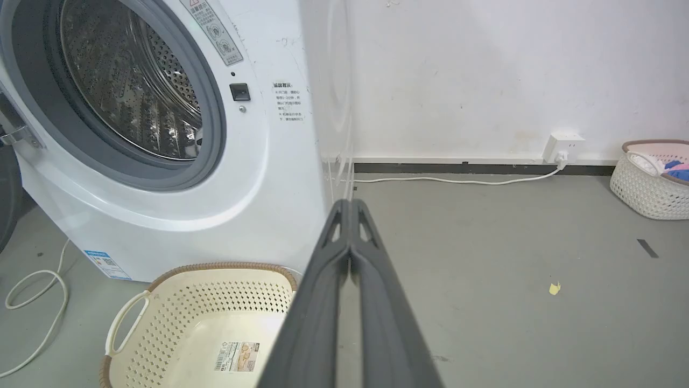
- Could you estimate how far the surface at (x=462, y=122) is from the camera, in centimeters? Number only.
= 83.6
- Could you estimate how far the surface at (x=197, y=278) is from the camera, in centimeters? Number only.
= 53.0
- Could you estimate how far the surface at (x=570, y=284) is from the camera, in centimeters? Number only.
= 60.2
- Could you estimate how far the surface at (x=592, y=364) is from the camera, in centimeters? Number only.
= 46.8
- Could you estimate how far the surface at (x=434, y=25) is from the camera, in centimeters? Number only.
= 69.3
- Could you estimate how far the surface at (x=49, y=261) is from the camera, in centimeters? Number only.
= 74.0
